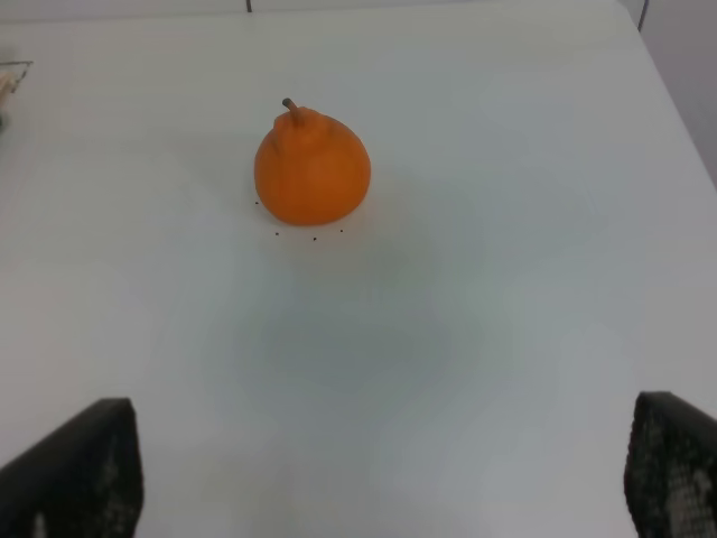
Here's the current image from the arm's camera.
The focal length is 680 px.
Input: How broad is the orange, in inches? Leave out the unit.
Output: 3.2
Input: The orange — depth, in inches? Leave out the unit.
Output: 18.3
